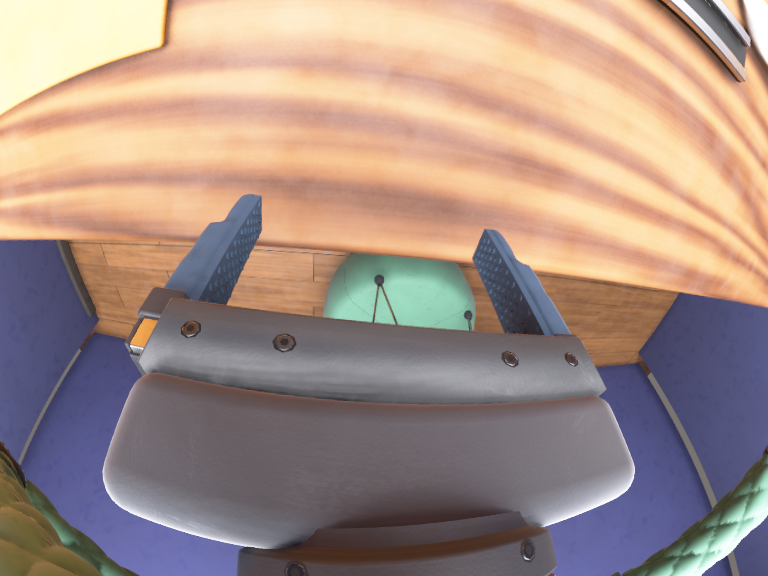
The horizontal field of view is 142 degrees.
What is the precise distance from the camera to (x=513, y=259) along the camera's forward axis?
132 mm

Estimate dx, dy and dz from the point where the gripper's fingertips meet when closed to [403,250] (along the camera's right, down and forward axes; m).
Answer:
(0.017, 0.006, 0.047)

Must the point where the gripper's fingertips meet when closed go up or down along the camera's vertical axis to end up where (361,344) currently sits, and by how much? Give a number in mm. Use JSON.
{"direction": "down", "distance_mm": 42}

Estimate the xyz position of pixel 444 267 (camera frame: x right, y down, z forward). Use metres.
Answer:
(0.185, -0.063, 0.935)

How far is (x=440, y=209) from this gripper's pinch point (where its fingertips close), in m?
0.05

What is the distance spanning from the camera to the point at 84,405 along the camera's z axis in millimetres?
913

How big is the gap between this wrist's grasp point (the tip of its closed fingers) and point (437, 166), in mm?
53

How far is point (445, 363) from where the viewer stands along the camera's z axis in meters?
0.06

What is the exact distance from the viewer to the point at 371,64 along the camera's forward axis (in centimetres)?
12.9

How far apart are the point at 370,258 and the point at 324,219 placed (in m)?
0.77

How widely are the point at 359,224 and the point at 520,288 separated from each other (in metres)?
0.10

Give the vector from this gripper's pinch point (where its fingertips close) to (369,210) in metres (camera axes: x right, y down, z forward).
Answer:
(-0.004, -0.016, 0.029)

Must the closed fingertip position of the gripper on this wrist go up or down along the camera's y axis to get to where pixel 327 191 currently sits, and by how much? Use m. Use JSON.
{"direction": "up", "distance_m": 0.025}

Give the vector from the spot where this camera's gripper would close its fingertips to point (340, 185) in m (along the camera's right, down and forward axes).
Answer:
(-0.020, -0.028, 0.019)

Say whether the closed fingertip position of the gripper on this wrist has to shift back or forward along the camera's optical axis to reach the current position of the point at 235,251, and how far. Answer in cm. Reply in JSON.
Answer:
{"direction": "back", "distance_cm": 4.2}

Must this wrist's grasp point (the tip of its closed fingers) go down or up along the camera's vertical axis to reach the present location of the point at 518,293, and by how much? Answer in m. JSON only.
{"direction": "down", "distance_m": 0.032}

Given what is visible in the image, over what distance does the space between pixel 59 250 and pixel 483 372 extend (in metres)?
1.74

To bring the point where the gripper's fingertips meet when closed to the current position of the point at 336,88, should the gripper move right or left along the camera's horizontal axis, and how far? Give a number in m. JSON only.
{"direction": "left", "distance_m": 0.020}

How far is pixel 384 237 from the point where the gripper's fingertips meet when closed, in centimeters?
4.1

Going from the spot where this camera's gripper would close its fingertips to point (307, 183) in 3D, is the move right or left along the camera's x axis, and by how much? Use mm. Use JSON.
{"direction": "left", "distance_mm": 39}
